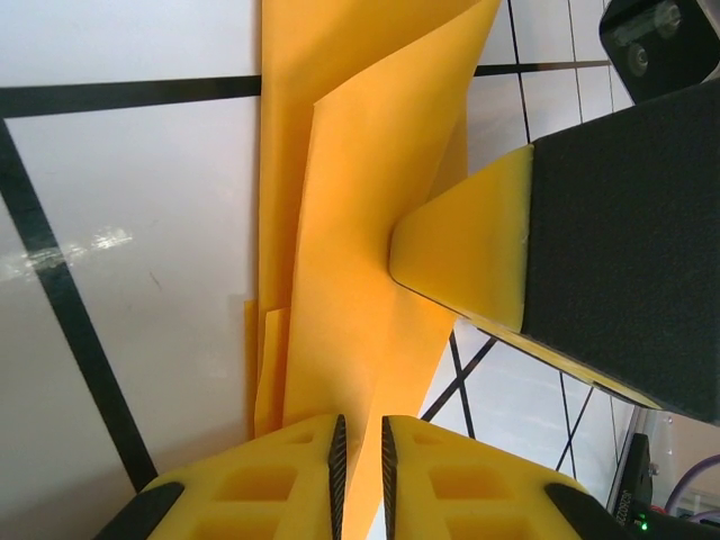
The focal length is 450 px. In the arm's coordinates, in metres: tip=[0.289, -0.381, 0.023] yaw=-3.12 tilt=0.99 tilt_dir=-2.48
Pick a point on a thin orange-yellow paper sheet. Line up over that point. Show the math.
Thin orange-yellow paper sheet: at (368, 338)
Where the gripper would land: (318, 423)
Offset right in the image ≈ 0.009 m
Offset up in the image ≈ 0.019 m
Image right, in the arm's axes = (cos(yaw), sin(yaw)) = (cos(-3.12), sin(-3.12)) = (-1.000, -0.022)
Image up, in the arm's axes = (-sin(yaw), cos(yaw)) = (0.022, -1.000)
Move = offset right × image right + offset up × image up = 0.009 × (-1.000, -0.022) + 0.019 × (0.022, -1.000) = (-0.009, -0.019) m
Goal = tip + move = (0.289, -0.381) + (-0.009, -0.019) = (0.280, -0.400) m
Length of the move = √((-0.009)² + (-0.019)²) = 0.021 m
Already lined up (within 0.02 m)? 0.021 ≥ 0.02, so no
